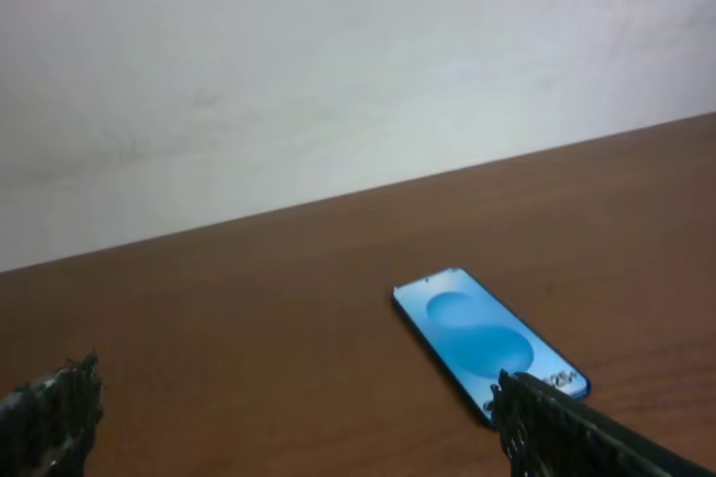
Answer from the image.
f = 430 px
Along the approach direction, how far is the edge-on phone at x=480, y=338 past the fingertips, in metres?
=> 0.196 m
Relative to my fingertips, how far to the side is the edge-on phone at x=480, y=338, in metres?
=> right by 0.136 m
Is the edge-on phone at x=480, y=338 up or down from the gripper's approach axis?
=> down
